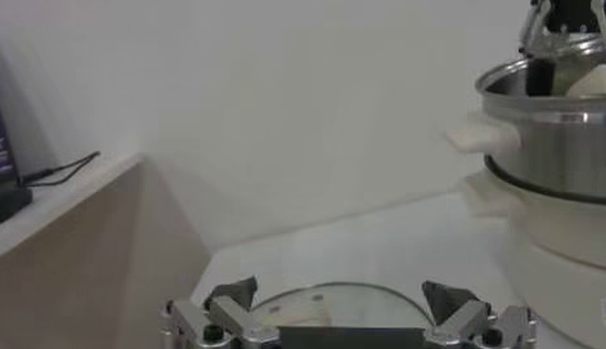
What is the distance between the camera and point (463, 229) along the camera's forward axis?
0.569 metres

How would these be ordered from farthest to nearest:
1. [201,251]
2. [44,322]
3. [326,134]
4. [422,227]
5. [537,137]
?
[44,322]
[201,251]
[326,134]
[422,227]
[537,137]

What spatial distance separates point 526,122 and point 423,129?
0.369 m

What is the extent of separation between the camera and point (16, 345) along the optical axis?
0.877 metres

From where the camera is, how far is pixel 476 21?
605 mm

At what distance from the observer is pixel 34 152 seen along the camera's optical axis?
744 mm

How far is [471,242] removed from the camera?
53.7 centimetres

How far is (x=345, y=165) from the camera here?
0.696 m

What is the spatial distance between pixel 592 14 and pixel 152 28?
0.582 meters

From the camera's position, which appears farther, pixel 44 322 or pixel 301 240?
pixel 44 322

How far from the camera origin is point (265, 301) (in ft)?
1.790

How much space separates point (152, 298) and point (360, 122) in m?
0.513

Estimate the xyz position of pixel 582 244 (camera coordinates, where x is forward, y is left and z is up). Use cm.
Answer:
(29.8, -20.6, -5.1)

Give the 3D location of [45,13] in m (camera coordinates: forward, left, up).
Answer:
(0.672, 0.395, 0.247)

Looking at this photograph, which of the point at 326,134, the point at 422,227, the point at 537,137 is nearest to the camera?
the point at 537,137

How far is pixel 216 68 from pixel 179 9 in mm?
100

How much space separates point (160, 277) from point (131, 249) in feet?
0.241

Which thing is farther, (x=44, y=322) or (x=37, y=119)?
(x=44, y=322)

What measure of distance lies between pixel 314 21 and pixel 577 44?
35.0 cm

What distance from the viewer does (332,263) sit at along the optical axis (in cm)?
59.5

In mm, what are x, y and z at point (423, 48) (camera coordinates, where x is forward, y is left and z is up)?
(626, -181, 188)

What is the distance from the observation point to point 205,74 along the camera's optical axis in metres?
0.673
